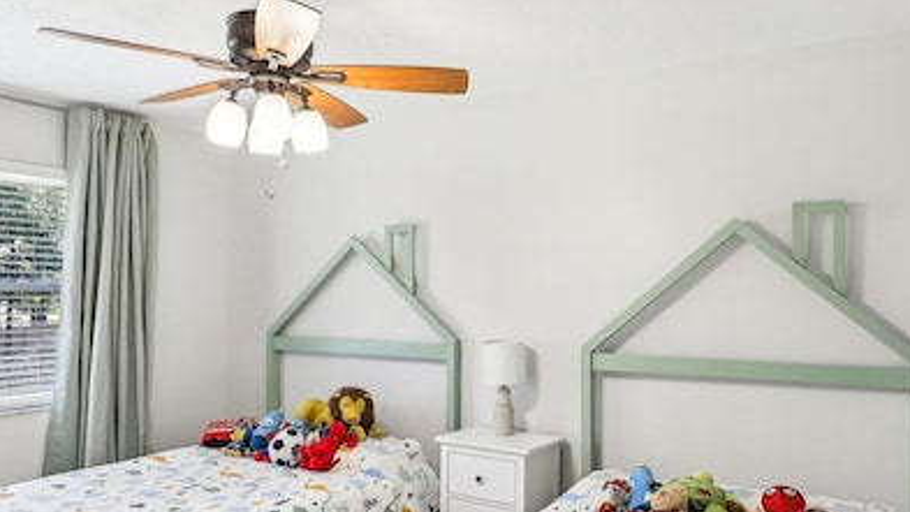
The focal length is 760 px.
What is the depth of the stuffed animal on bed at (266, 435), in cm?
391.2
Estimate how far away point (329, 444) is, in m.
3.645
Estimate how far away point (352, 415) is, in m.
4.059
